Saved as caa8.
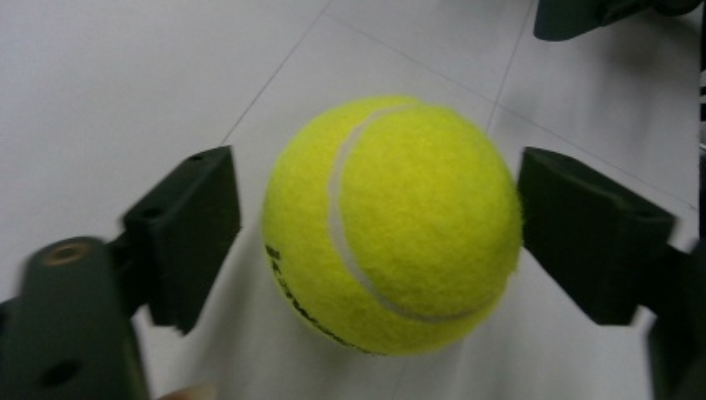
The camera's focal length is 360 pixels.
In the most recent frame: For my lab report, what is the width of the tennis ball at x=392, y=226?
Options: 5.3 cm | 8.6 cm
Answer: 5.3 cm
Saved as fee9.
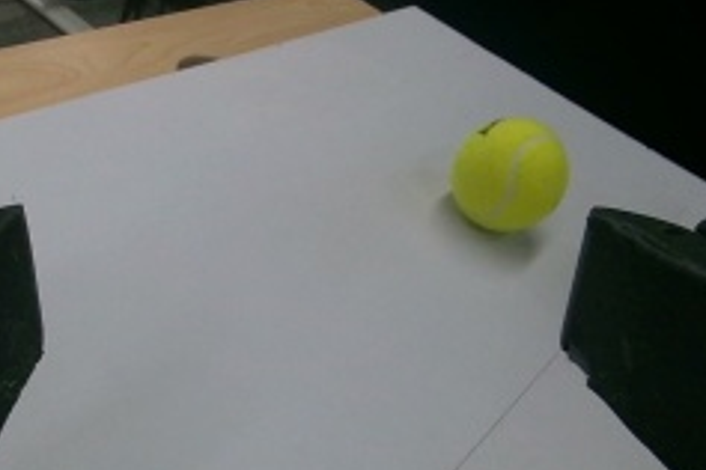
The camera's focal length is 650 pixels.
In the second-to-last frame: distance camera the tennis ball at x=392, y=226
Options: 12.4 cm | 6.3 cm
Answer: 6.3 cm
